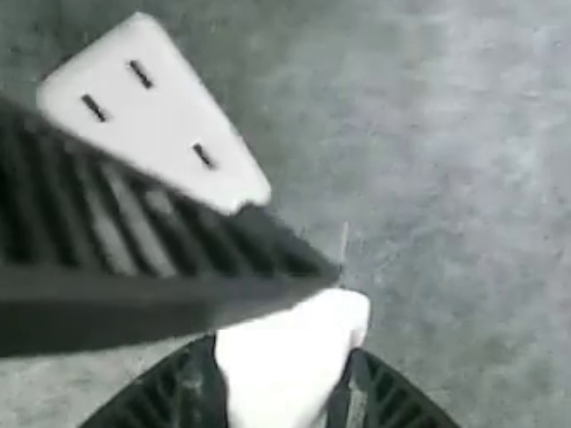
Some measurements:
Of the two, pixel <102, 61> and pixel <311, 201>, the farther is pixel <311, 201>.
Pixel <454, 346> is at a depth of 8.6 inches.
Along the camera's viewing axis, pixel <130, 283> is 2.7 inches out.
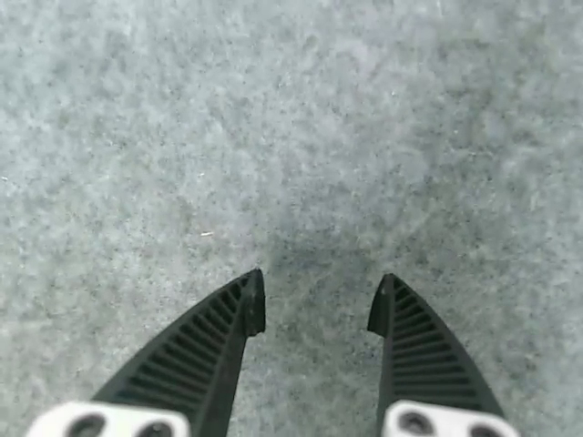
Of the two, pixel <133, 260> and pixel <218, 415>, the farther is pixel <133, 260>.
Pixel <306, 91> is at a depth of 5.8 inches.
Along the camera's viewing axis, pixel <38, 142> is 5.9 inches out.
